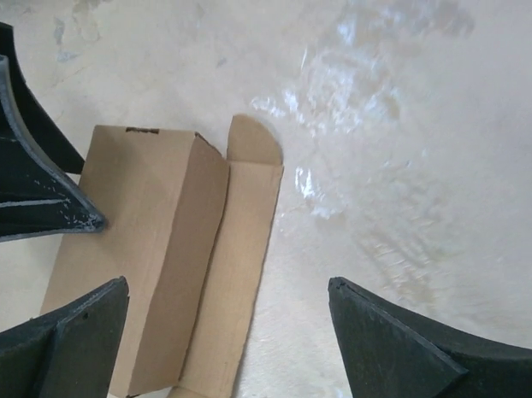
Input: Tell me the along-axis distance from the gripper's tips to the box at column 172, row 192.
[A] 113 mm
[B] 475 mm
[C] 232 mm
Output: [A]
Input: Estimate how far the box at column 172, row 192 sits to the left or right of the gripper tips.
[A] left: 38 mm
[B] right: 38 mm
Output: [A]
